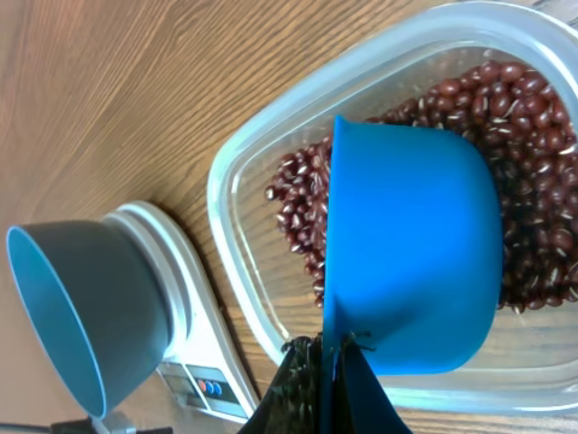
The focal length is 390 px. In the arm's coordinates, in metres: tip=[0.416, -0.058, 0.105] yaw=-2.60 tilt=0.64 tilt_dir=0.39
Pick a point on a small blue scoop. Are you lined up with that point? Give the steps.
Small blue scoop: at (414, 221)
Spot straight below the gripper: (480, 226)
Gap right in the picture ≈ 0.005 m (as if seen from straight overhead; perspective puts the point's pixel left of the landing spot)
Gap up in the picture ≈ 0.028 m
Picture right, in the arm's axes = (cos(yaw), sin(yaw)) = (cos(-2.60), sin(-2.60)) = (-0.857, -0.516)
Picture up, in the arm's axes = (-sin(yaw), cos(yaw)) = (0.516, -0.857)
Move = gap right * picture right + gap up * picture up = 0.005 * (-0.857, -0.516) + 0.028 * (0.516, -0.857) = (0.010, -0.027) m
Target = tip + move = (0.416, -0.058) + (0.010, -0.027) = (0.426, -0.085) m
Distance to move = sqrt(0.010^2 + (-0.027)^2) = 0.029 m
Lined up (within 0.02 m)? 0.029 >= 0.02, so no
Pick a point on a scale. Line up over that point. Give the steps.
Scale: at (200, 369)
Spot straight below the gripper: (480, 226)
Gap right in the picture ≈ -0.226 m
Gap up in the picture ≈ -0.188 m
Picture right, in the arm's axes = (cos(yaw), sin(yaw)) = (cos(-2.60), sin(-2.60)) = (-0.857, -0.516)
Picture up, in the arm's axes = (-sin(yaw), cos(yaw)) = (0.516, -0.857)
Move = gap right * picture right + gap up * picture up = -0.226 * (-0.857, -0.516) + (-0.188) * (0.516, -0.857) = (0.097, 0.278) m
Target = tip + move = (0.416, -0.058) + (0.097, 0.278) = (0.513, 0.220) m
Distance to move = sqrt(0.097^2 + 0.278^2) = 0.294 m
Already lined up (within 0.02 m)? 0.294 >= 0.02, so no
